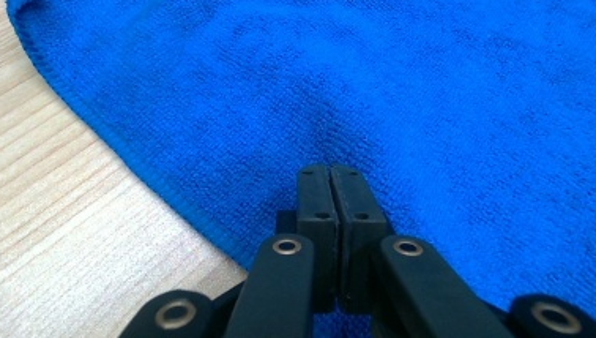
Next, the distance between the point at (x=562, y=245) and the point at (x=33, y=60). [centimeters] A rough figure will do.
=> 20
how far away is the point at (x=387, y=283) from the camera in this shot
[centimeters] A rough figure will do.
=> 7
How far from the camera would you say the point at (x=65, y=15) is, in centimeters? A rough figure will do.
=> 15
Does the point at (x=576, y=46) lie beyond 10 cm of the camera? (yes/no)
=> Yes
